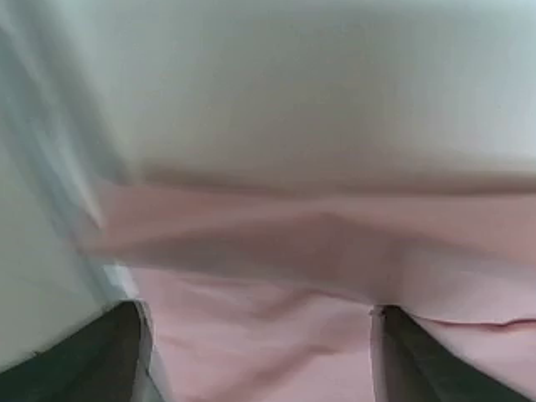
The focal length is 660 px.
Does aligning the hand with the pink cloth at (513, 288) involve moving right? Answer in JSON.
Answer: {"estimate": true}
